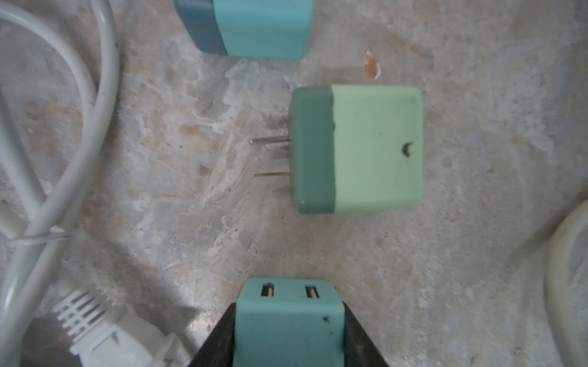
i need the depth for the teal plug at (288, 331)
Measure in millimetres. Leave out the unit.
71
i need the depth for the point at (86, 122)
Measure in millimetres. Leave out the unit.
84
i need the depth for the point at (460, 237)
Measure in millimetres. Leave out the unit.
99
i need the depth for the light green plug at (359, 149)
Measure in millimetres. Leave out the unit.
68
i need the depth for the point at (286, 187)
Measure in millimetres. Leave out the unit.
95
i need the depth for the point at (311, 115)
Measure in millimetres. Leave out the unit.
67
